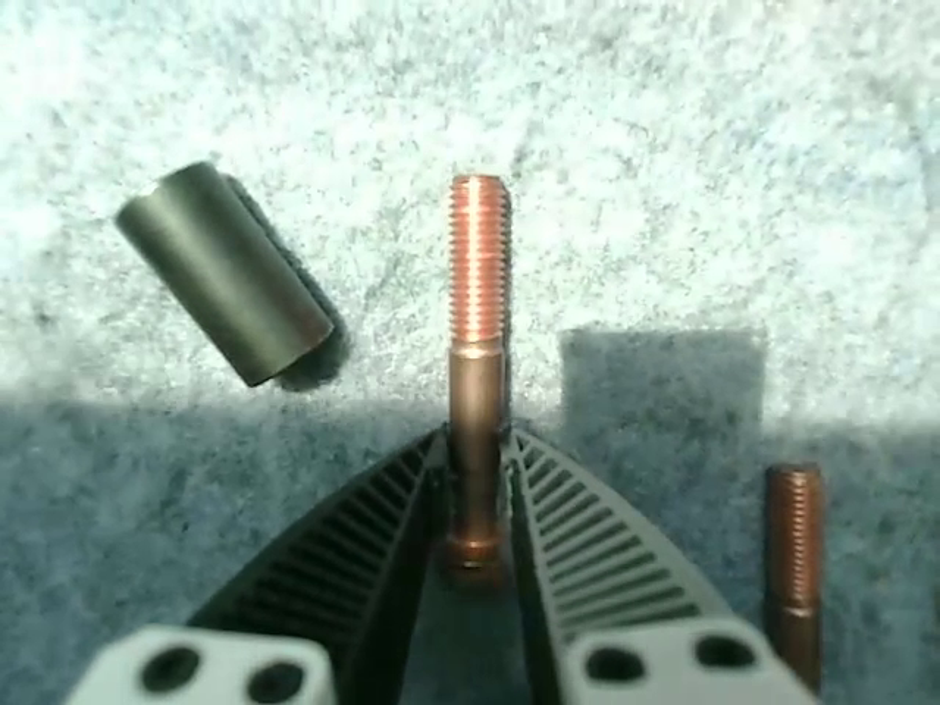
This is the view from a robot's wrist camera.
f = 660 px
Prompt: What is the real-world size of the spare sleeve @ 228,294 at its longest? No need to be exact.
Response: 34 mm

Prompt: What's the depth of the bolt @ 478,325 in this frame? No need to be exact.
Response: 118 mm

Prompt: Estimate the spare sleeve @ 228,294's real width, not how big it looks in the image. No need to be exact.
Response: 18 mm

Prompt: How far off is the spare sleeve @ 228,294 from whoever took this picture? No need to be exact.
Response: 106 mm

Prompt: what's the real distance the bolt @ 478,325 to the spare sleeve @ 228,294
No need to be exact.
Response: 42 mm

